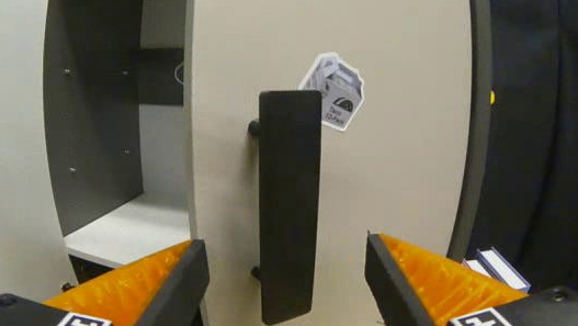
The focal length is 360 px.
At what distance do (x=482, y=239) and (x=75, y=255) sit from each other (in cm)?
104.1

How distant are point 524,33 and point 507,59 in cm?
11.4

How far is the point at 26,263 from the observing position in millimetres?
341

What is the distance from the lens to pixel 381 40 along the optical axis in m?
0.23

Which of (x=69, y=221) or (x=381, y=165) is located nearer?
(x=381, y=165)

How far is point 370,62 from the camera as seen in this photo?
0.24 metres

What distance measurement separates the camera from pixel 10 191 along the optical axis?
12.50 inches

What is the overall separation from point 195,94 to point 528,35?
100.1cm

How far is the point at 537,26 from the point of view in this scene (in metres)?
0.76

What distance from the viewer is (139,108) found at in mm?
618

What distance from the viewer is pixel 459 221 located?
12.31 inches

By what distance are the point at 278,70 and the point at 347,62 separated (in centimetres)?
5.4

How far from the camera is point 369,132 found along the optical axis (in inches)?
9.99

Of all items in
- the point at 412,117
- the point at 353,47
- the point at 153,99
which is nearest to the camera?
the point at 353,47

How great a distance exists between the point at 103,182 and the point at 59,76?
221 mm

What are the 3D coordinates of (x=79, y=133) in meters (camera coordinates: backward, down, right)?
(-0.454, -0.034, -0.309)

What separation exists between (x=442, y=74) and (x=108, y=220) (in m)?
0.54

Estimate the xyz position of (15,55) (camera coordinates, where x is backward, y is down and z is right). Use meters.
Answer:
(-0.293, -0.117, -0.314)

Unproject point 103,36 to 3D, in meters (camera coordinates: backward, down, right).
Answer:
(-0.470, -0.214, -0.300)

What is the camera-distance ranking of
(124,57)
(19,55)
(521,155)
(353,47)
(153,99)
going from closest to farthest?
1. (353,47)
2. (19,55)
3. (124,57)
4. (153,99)
5. (521,155)

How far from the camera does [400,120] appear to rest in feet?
0.86

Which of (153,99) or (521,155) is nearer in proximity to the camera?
(153,99)

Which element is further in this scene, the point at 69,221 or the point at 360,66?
the point at 69,221
